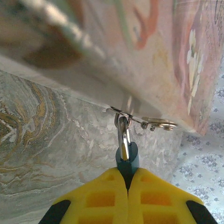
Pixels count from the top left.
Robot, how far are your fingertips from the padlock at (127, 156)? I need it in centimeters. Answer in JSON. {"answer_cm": 1.3}
